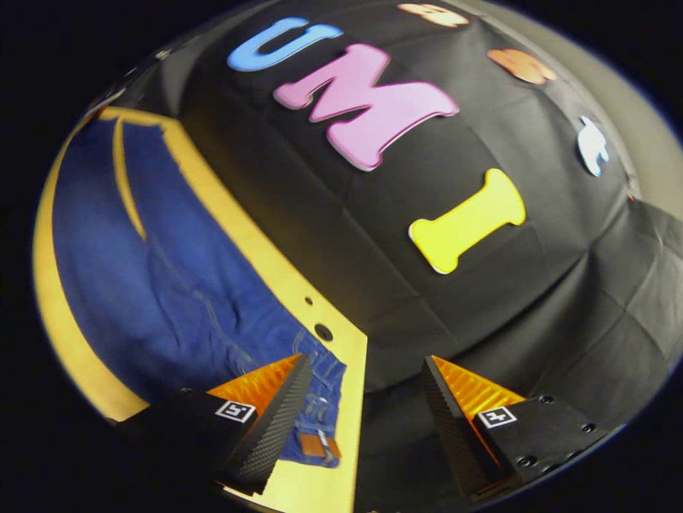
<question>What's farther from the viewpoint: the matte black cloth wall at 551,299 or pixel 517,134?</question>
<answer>The matte black cloth wall at 551,299.</answer>
